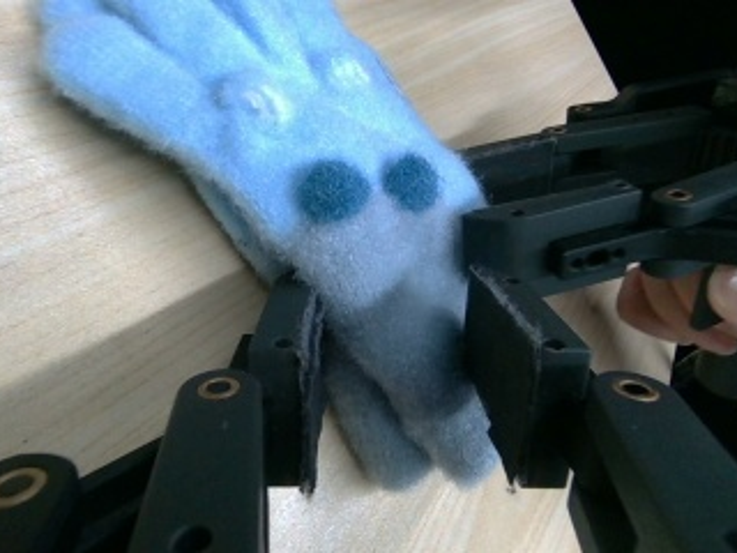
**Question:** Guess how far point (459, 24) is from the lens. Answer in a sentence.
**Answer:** Looking through the camera, point (459, 24) is about 8.6 in away.

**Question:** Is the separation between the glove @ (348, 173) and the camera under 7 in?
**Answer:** Yep

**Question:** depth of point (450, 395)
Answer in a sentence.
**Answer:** In camera coordinates, point (450, 395) has a depth of 4.2 in.

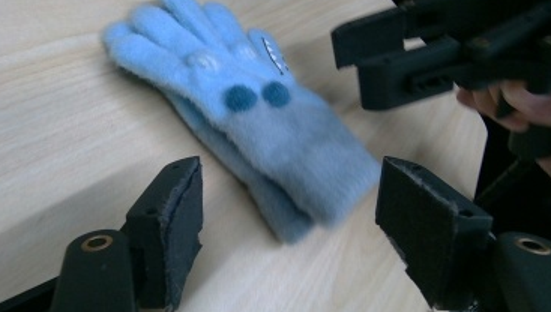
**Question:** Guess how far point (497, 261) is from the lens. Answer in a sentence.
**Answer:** Looking through the camera, point (497, 261) is about 2.5 in away.

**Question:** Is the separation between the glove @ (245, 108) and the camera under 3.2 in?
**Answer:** Nope

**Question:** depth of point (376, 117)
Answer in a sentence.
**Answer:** In camera coordinates, point (376, 117) has a depth of 9.8 in.

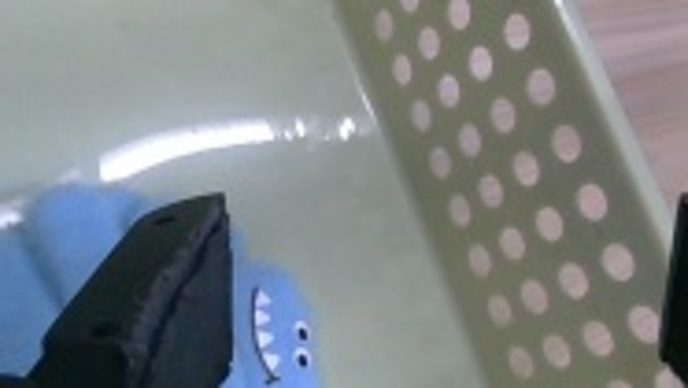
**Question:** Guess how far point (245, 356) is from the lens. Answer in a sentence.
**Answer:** Looking through the camera, point (245, 356) is about 7.5 in away.

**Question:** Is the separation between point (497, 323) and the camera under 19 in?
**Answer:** Yep

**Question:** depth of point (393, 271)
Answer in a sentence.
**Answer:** In camera coordinates, point (393, 271) has a depth of 9.3 in.

